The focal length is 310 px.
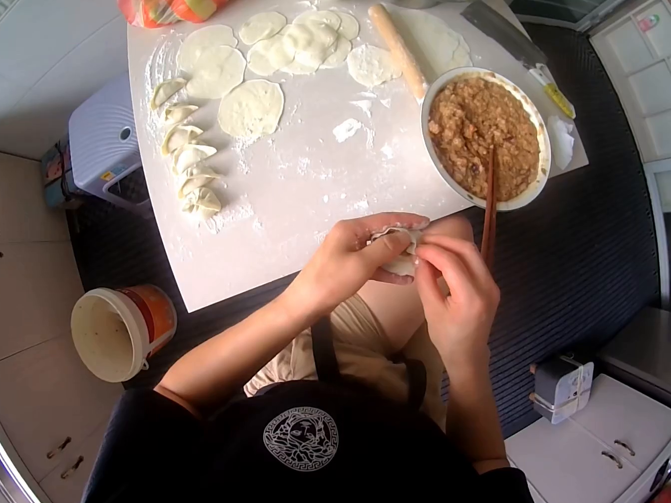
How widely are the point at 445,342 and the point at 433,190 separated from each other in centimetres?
26.0

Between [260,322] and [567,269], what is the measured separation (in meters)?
1.430

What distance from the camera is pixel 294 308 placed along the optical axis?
254mm

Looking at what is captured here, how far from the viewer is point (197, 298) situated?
43.3 centimetres

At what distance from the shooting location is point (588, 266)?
3.746 feet

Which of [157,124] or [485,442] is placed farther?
[157,124]

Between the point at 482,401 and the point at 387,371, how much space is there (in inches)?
6.36

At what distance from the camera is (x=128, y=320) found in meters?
0.737

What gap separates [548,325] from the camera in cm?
109.6

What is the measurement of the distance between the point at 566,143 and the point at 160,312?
4.026 feet

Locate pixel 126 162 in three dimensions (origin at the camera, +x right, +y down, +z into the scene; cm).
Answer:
(-55.2, -24.1, 65.0)

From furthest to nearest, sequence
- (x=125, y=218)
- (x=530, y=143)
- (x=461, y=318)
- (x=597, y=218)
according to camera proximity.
(x=597, y=218), (x=125, y=218), (x=530, y=143), (x=461, y=318)

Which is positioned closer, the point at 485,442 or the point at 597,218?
the point at 485,442

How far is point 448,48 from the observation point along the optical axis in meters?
0.433

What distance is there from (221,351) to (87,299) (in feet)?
2.773

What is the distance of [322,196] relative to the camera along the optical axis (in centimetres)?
43.5

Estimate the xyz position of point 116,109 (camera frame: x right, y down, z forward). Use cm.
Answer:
(-58.7, -38.8, 60.2)

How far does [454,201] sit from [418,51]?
265 millimetres

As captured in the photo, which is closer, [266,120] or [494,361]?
[266,120]

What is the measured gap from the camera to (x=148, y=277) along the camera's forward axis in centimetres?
115.0

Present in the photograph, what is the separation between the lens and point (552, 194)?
3.844 ft

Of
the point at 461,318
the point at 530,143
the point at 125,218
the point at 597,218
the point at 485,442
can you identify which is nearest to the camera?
the point at 461,318

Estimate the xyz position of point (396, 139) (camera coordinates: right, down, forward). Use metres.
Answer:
(0.091, -0.170, 0.438)
